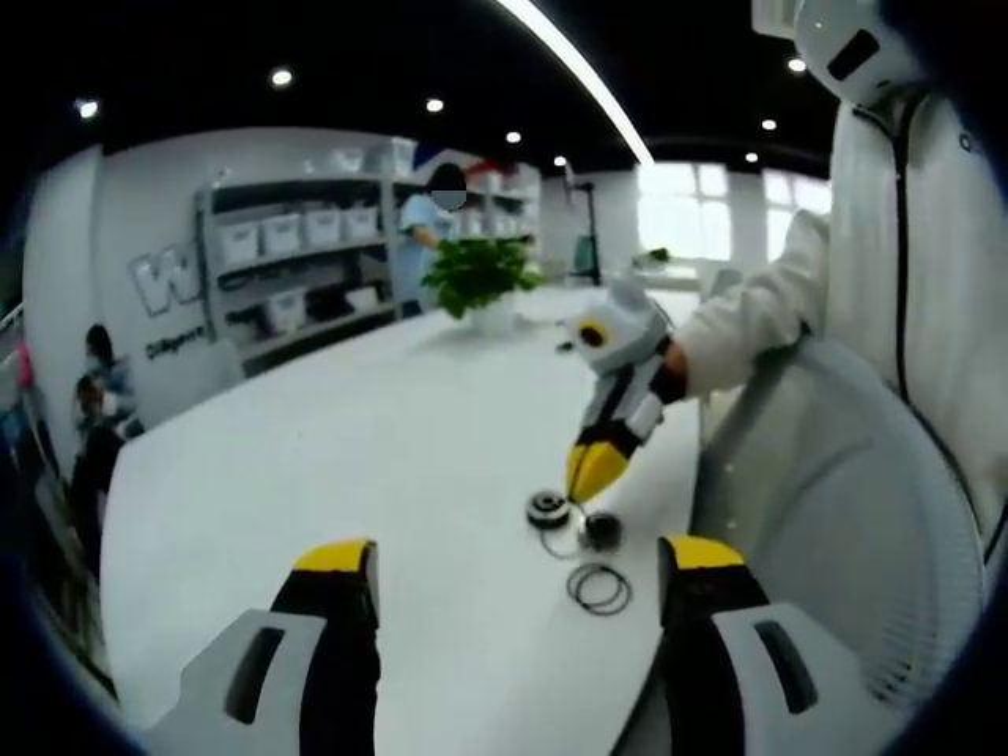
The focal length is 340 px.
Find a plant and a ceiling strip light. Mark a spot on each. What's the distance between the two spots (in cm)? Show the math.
Plant: pixel (474, 271), depth ≈ 88.8 cm
Ceiling strip light: pixel (621, 125), depth ≈ 277.5 cm
Difference in the image plane ≈ 293.0 cm
Depth difference = 277.5 - 88.8 = 188.7 cm
Straight-line distance = √(difference in the image plane² + depth difference²) = √(293.0² + 188.7²) = 348.5 cm
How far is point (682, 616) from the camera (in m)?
0.065
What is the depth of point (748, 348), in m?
0.281
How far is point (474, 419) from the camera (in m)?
0.517
